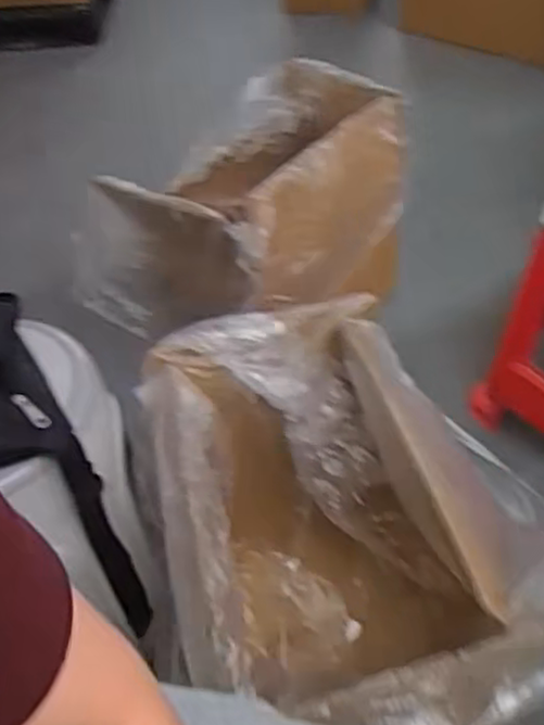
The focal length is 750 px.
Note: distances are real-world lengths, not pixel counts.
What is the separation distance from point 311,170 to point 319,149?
0.042 m

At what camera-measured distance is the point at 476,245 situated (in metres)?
2.039

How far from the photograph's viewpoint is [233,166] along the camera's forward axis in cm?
135.1

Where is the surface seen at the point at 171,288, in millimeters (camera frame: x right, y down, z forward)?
(-163, -122, 1224)

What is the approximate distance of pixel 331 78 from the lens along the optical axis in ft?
4.560

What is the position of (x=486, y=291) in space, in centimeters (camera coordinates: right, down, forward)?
(57.5, -19.1, 198.3)

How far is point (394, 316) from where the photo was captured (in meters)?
2.127

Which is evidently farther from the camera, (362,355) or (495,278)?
(495,278)

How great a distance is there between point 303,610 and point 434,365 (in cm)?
68.7

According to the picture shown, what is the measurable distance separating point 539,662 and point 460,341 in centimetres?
105.1

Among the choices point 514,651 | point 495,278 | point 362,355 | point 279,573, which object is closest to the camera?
point 514,651

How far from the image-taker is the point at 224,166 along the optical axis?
134.4 centimetres

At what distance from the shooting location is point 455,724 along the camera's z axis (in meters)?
0.595

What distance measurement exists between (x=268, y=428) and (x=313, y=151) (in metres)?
0.471

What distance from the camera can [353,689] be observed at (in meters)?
0.610

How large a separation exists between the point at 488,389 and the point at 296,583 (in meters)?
0.512

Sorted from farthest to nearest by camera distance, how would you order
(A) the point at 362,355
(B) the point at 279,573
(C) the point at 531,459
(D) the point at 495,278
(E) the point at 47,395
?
(D) the point at 495,278, (C) the point at 531,459, (B) the point at 279,573, (A) the point at 362,355, (E) the point at 47,395

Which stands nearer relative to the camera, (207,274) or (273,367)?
(273,367)

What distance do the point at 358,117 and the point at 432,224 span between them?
2.633ft

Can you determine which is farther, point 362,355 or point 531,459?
point 531,459

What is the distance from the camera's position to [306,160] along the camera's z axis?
1203 millimetres

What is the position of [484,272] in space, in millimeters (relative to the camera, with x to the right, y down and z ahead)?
(577, -243, 2008)

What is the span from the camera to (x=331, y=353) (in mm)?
957
